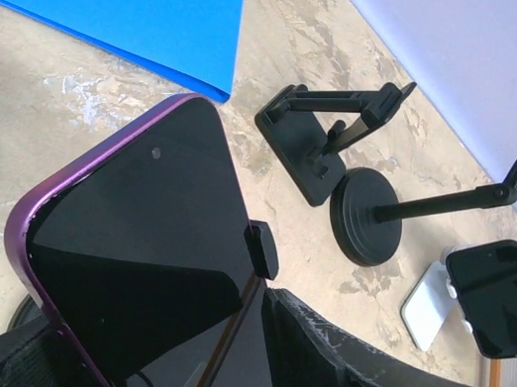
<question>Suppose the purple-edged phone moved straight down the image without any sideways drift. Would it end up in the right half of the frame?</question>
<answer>no</answer>
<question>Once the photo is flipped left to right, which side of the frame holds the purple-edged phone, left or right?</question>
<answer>right</answer>
